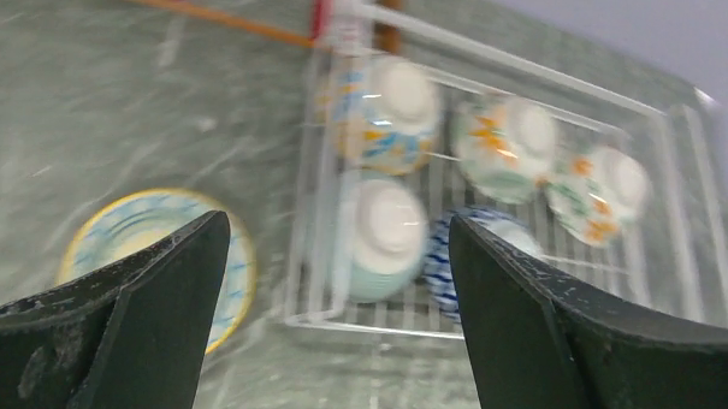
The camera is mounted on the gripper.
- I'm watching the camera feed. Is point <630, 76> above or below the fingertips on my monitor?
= above
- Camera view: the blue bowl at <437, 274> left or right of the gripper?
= right
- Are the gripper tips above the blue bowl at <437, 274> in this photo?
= yes
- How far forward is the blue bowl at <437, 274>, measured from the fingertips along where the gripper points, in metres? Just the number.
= 0.107
